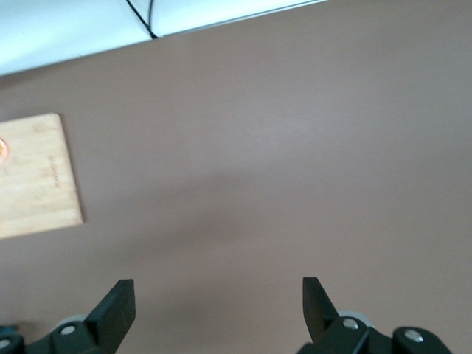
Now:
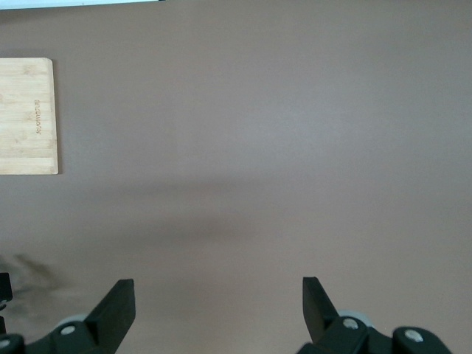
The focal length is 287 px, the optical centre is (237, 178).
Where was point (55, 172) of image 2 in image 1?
[80, 221]
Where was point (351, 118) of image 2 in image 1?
[357, 120]
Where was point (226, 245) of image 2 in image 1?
[258, 263]
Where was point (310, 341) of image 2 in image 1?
on the gripper
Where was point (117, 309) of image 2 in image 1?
on the gripper
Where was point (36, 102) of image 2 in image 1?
[50, 157]
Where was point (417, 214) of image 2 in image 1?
[437, 201]
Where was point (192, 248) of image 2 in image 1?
[225, 272]
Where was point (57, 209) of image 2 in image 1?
[87, 257]
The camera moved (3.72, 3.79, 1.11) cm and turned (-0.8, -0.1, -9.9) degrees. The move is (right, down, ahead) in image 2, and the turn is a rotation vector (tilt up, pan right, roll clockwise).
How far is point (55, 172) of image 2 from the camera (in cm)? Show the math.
In image 1: (80, 221)
Lens distortion: small
With the camera's turn undone = (80, 221) rotated by (0.8, 0.1, 9.9) degrees = (76, 189)
Parallax in x = 76 − 55 = 21 px
Pixels from centre = 76 − 237 = -161 px
Depth = (focal length × move right − pixels from centre × move ahead) ÷ parallax = (287 × 3.72 − (-161) × 1.11) ÷ 21 = (1067.64 − (-178.71)) ÷ 21 = 1246.35 ÷ 21 = 59.3 cm
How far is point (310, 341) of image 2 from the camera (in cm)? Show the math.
In image 1: it moves with the camera, so can't triangulate
Estimated depth ≈ 61.7 cm
